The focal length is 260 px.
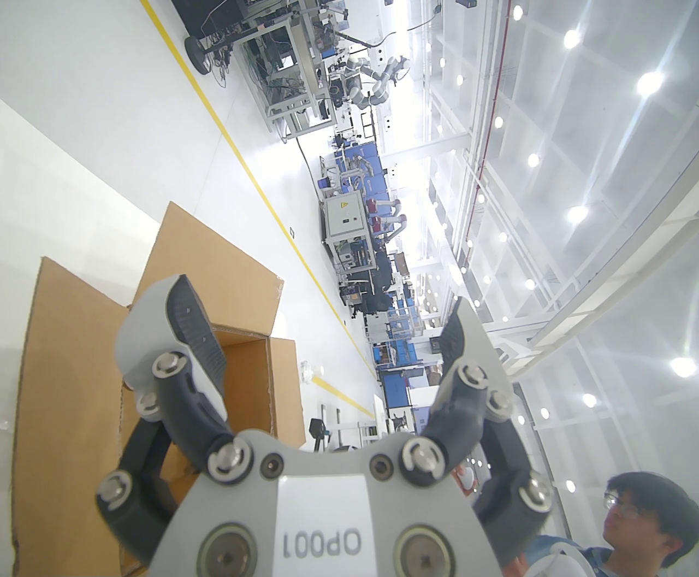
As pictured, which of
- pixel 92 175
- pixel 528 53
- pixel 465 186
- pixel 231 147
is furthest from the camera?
pixel 465 186

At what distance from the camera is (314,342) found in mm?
3148

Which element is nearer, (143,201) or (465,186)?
(143,201)

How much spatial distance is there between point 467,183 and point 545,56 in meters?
2.970

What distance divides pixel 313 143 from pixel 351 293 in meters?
3.299

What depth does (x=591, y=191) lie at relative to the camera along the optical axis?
410.0 cm

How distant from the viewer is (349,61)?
375.3cm

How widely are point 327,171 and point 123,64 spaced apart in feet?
15.649

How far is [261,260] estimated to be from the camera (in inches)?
90.82

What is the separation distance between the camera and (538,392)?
22.371 feet

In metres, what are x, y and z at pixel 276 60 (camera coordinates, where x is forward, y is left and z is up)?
(3.203, 0.707, 2.844)

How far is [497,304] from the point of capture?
289.77 inches

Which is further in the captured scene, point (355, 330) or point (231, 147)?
point (355, 330)

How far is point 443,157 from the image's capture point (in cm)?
700.6

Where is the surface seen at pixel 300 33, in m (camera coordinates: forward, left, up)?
(2.552, 0.329, 2.586)

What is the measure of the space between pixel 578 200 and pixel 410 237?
3.659 meters

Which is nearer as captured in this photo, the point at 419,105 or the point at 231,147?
the point at 231,147

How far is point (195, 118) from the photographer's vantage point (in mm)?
1754

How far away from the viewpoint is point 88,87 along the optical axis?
3.286 feet

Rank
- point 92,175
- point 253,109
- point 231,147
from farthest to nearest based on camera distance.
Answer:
point 253,109
point 231,147
point 92,175

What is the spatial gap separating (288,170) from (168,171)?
243.1cm

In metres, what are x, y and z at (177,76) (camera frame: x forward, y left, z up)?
(1.617, 1.013, 1.358)

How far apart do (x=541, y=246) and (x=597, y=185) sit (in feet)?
5.629
